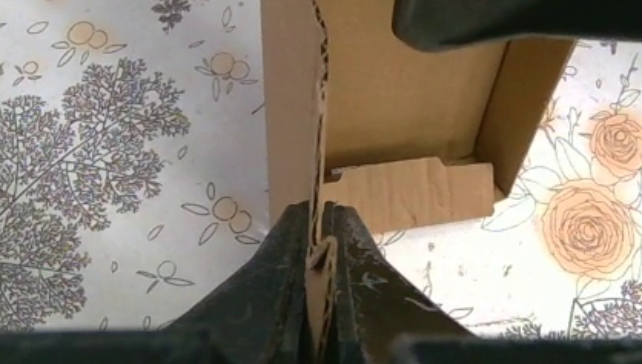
Pixel <352, 14> — depth, in centimeters? 18.1 centimetres
From the camera's point of view, is pixel <238, 174> or pixel <410, 62> farther away? Pixel <238, 174>
Which is further off, pixel <613, 327> or pixel <208, 309>? Pixel <613, 327>
Depth to pixel <518, 218>, please. (in centimeters) 26.8 centimetres
